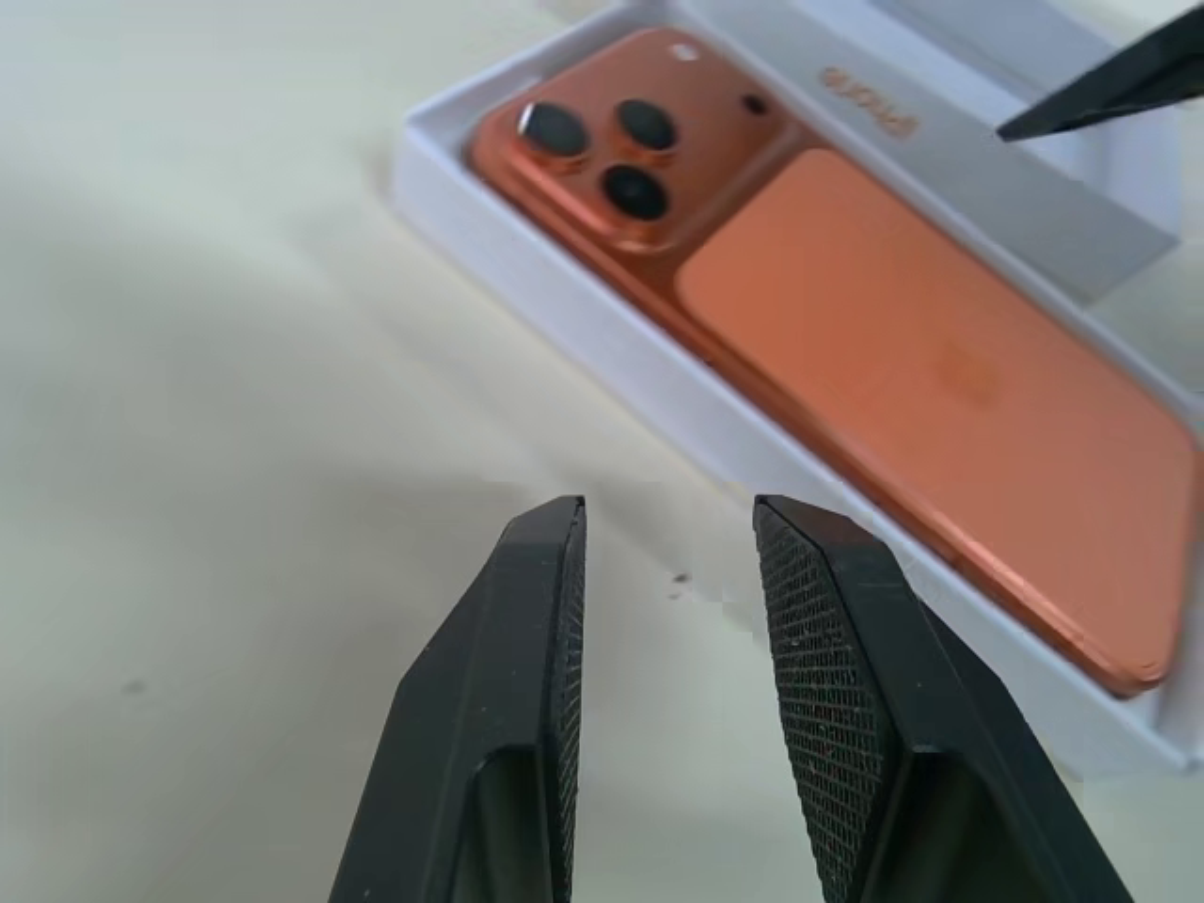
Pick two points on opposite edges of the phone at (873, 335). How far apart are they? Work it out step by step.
True span: about 15.7 cm
Endpoints: (555, 75), (1186, 591)
Span in the image = sqrt((1186 - 555)^2 + (591 - 75)^2) = 815 px
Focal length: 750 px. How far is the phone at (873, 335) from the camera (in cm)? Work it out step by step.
Distance = focal length * true span / span in the image = 750 * 15.7 / 815 = 14.4 cm
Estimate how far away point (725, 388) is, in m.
0.132
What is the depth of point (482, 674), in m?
0.065
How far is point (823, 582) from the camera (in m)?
0.075
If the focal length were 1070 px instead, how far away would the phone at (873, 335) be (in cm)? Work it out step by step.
Distance = focal length * true span / span in the image = 1070 * 15.7 / 815 = 20.6 cm
